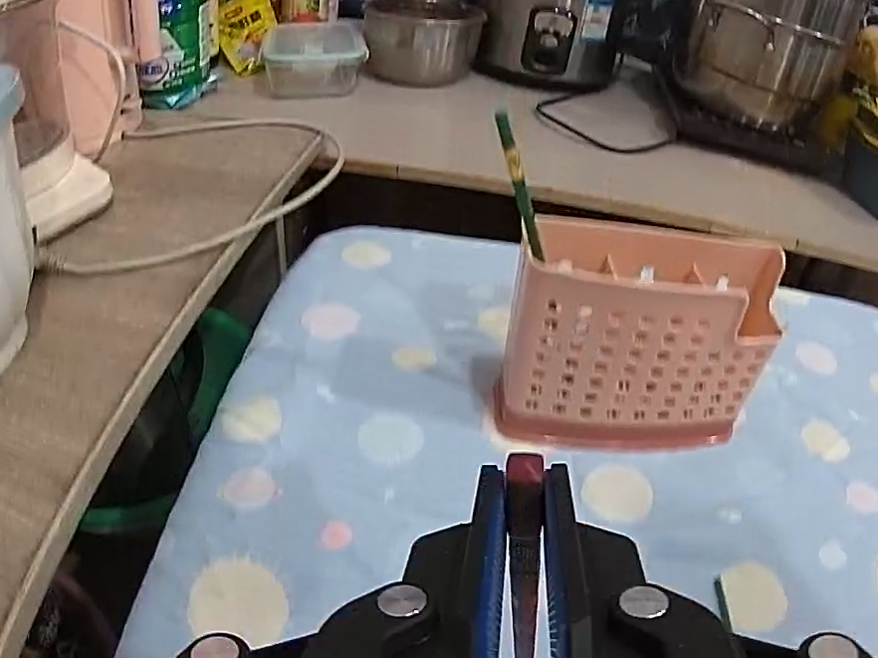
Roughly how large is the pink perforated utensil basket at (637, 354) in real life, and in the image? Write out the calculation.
True size ≈ 15.9 cm
Edges: (628, 449), (656, 229)
Apparent size = √((656 − 628)² + (449 − 229)²) = 222 px
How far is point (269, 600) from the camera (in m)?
0.304
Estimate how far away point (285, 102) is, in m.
0.738
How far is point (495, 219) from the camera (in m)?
0.729
